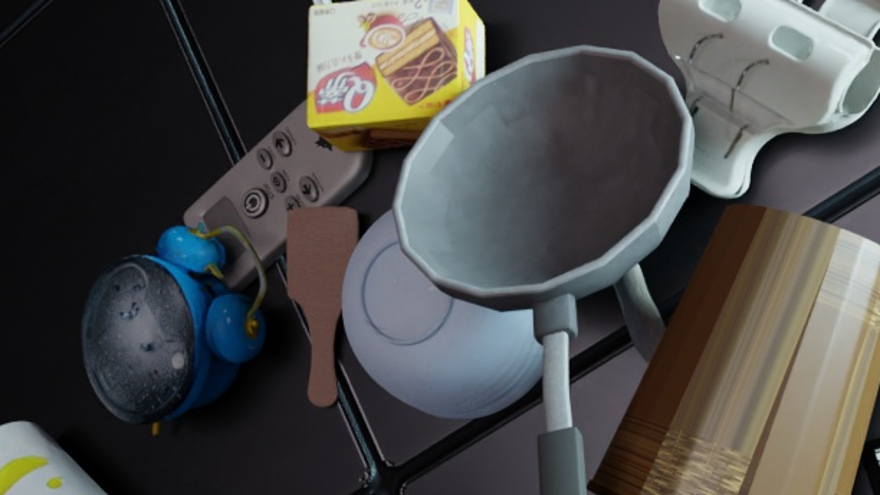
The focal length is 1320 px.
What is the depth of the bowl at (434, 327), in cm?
82.4
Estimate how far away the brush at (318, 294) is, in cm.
89.8
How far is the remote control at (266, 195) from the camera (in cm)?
92.7
